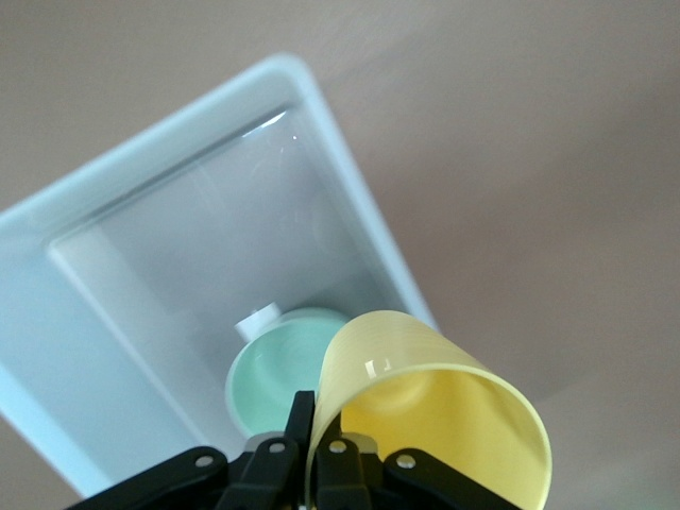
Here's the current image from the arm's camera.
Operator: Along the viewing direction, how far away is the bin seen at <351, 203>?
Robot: ~31.5 centimetres.
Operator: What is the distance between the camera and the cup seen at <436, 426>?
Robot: ~19.4 centimetres.
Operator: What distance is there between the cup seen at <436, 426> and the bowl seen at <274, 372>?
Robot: ~18.2 centimetres.
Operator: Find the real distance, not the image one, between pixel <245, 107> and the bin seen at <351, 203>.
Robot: ~10.2 centimetres.
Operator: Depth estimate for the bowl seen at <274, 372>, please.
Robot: ~34.4 centimetres.
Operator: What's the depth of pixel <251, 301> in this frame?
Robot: ~33.1 centimetres.
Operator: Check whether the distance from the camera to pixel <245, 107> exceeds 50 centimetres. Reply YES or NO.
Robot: NO.
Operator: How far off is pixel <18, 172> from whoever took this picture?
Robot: ~29.4 centimetres.
